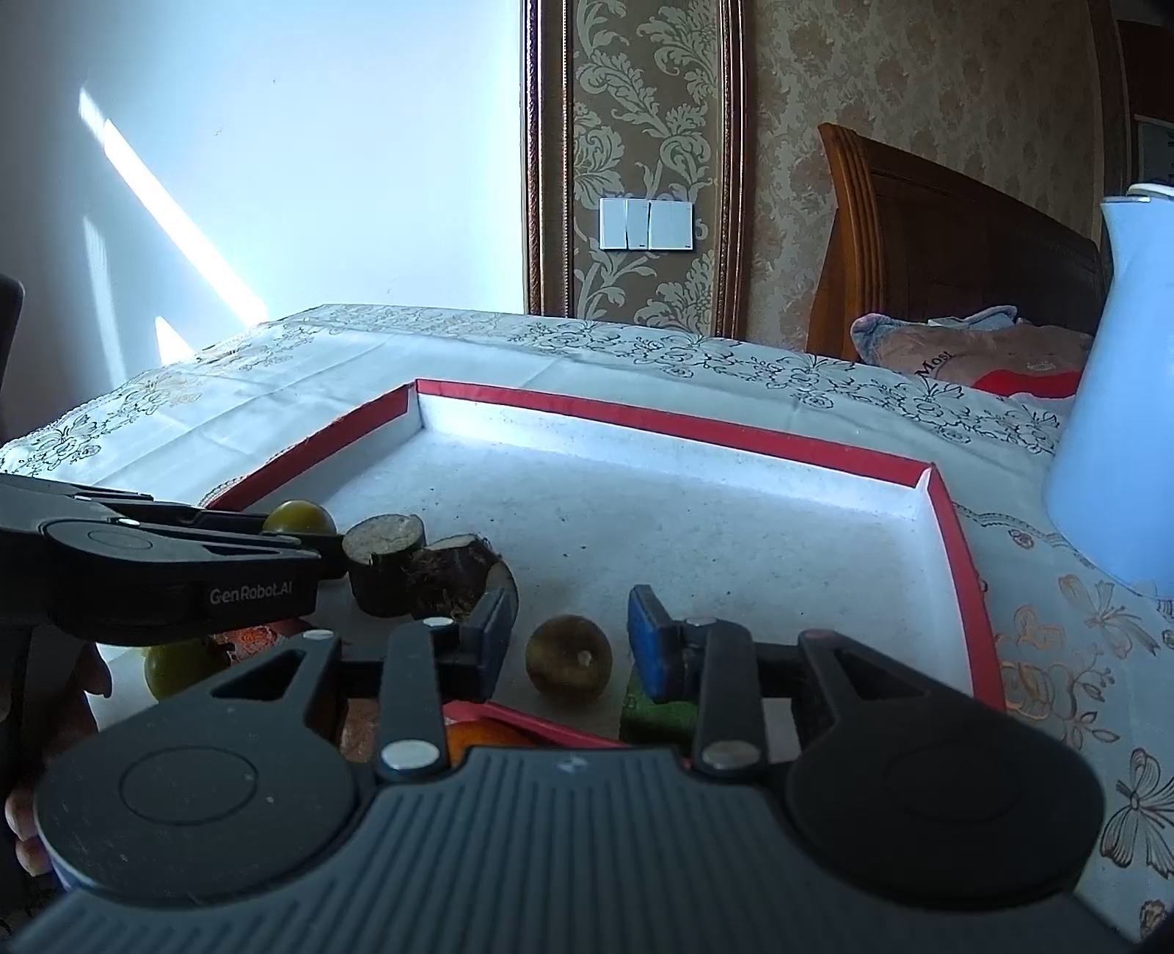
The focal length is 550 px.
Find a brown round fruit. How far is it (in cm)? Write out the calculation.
Pixel: (569, 660)
Opposite edges: (524, 661), (613, 661)
Span in the image = 613 - 524 = 89 px
Real span ~ 2.8 cm
Distance from the camera = focal length * real span / span in the image = 550 * 2.8 / 89 = 17.3 cm
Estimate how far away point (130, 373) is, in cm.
78.4
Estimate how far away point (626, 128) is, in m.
0.791
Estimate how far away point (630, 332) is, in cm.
57.1
